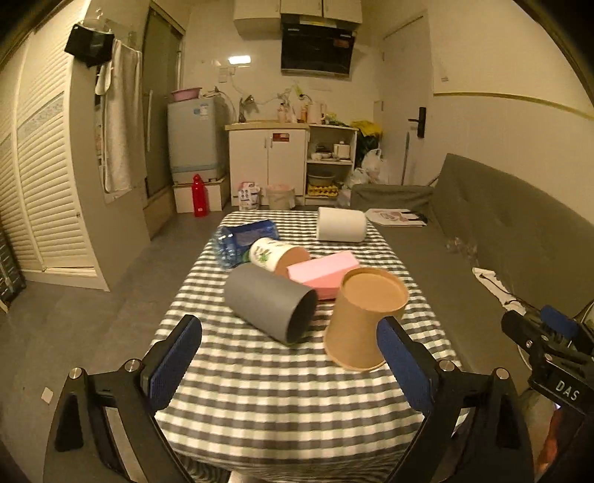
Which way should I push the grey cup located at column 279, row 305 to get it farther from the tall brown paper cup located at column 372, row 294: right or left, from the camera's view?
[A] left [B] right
A
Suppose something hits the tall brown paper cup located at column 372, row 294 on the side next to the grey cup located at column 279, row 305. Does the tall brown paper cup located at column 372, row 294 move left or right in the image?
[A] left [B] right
B
